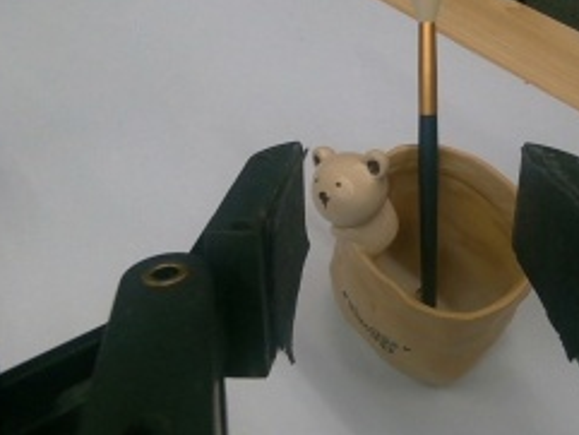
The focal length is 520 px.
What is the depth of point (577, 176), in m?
0.088
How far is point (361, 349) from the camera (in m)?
0.242
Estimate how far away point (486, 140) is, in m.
0.319
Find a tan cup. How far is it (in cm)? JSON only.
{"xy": [433, 340], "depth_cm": 18.7}
